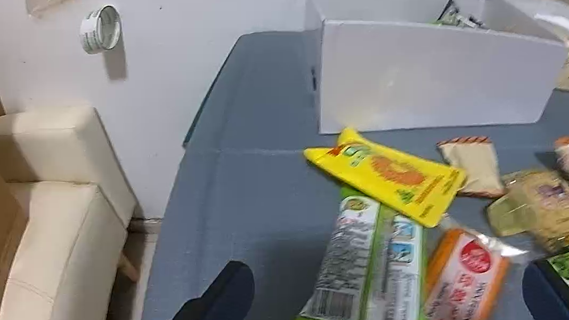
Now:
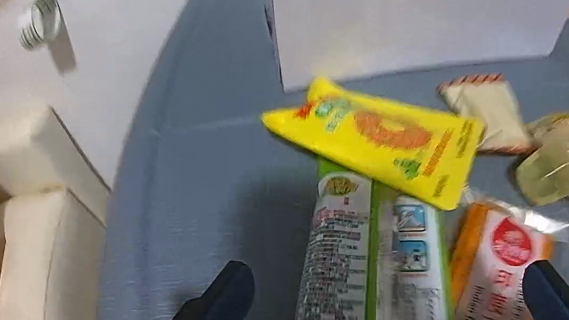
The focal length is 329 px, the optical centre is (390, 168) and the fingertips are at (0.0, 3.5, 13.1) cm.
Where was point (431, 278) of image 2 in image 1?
[412, 268]
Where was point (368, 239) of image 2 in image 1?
[372, 239]
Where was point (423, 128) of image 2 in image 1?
[421, 172]
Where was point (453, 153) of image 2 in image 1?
[439, 191]
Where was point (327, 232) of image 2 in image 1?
[345, 232]
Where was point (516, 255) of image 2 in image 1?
[478, 266]
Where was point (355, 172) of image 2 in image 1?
[368, 196]
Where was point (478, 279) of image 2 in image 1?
[447, 277]
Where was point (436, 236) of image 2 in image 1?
[419, 243]
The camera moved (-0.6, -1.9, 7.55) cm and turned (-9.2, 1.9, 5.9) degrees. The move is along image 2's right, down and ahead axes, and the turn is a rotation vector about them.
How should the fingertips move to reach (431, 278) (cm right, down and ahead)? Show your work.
Match in image 1: (412, 268)
Lens distortion: small
With the camera's turn undone = (412, 268) rotated by (9.2, -1.9, -5.9) degrees = (408, 210)
Disparity in y = 210 − 278 = -68 px
Pixels from centre = 210 − 168 = 42 px
Depth = (focal length × move down − pixels from centre × move ahead) ÷ disparity = (329 × (-1.9) − 42 × 7.55) ÷ (-68) = (-625.1 − 317.1) ÷ (-68) = -942.2 ÷ (-68) = 13.9 cm
Right of the camera ≈ 1.8 cm
Down from the camera ≈ 4.9 cm
Offset = (right, down, depth) − fingertips = (1.8, 4.9, 13.9) − (0.0, 3.5, 13.1) = (1.8, 1.4, 0.8) cm
Between the fingers? maybe
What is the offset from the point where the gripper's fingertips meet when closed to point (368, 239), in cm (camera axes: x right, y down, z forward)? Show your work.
Match in image 1: (372, 239)
Lens distortion: small
With the camera's turn undone = (372, 239) rotated by (9.2, -1.9, -5.9) degrees = (366, 187)
Disparity in y = 187 − 239 = -52 px
Pixels from centre = 187 − 168 = 19 px
Depth = (focal length × move down − pixels from centre × move ahead) ÷ disparity = (329 × (-1.9) − 19 × 7.55) ÷ (-52) = (-625.1 − 143.45) ÷ (-52) = -768.55 ÷ (-52) = 14.8 cm
Right of the camera = (x − centre x) × depth ÷ focal length = (368 − 390) × 14.8 ÷ 329 = -1.0 cm
Down from the camera = (y − centre y) × depth ÷ focal length = (239 − 168) × 14.8 ÷ 329 = 3.2 cm
Offset = (right, down, depth) − fingertips = (-1.0, 3.2, 14.8) − (0.0, 3.5, 13.1) = (-1.0, -0.3, 1.7) cm
Between the fingers? no
